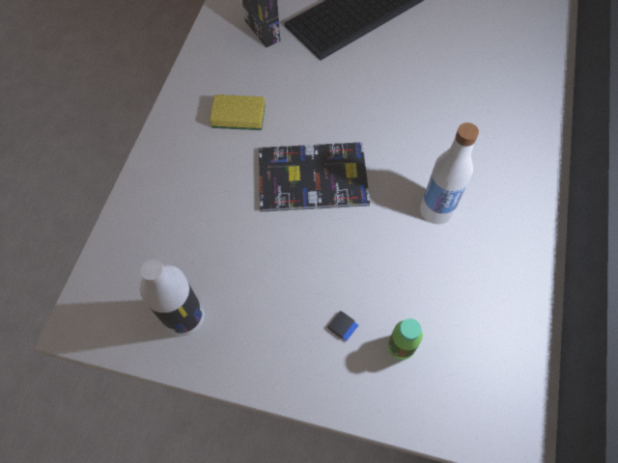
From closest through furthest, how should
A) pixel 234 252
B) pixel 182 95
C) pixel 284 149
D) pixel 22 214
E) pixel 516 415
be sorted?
pixel 516 415
pixel 234 252
pixel 284 149
pixel 182 95
pixel 22 214

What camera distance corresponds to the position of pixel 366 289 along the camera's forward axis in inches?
36.08

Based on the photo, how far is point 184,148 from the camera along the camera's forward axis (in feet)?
3.460

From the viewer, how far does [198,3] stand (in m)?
2.143

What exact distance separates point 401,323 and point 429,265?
16.4cm

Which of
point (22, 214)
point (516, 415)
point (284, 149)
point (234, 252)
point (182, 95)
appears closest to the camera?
point (516, 415)

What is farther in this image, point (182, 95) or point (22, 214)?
point (22, 214)

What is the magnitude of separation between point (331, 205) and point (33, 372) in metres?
1.038

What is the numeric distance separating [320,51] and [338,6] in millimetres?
142

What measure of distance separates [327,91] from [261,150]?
0.202 meters

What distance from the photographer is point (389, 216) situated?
3.214 feet

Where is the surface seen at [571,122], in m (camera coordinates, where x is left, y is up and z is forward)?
(-0.516, 0.216, 1.070)

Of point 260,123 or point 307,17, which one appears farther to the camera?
point 307,17

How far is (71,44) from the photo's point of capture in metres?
2.050

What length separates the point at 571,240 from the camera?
0.929 metres

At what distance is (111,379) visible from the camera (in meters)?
1.479

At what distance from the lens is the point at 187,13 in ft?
6.945

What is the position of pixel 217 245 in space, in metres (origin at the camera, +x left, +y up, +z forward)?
(0.161, -0.025, 0.958)

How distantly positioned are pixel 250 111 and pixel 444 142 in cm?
38.1

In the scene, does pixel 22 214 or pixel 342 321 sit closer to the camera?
pixel 342 321

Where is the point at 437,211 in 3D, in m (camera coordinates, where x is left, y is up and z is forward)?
(-0.221, 0.034, 0.933)

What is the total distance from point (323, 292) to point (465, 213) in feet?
0.978

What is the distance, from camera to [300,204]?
3.223 ft
